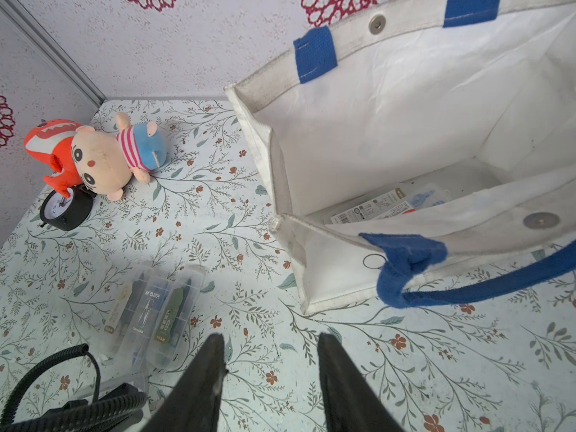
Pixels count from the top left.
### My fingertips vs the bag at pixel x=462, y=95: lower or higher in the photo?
lower

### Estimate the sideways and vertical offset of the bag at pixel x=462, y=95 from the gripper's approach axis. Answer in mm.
211 millimeters right / 76 millimeters up

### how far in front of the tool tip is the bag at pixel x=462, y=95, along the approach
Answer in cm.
around 23.4 centimeters

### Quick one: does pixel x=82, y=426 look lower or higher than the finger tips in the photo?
lower

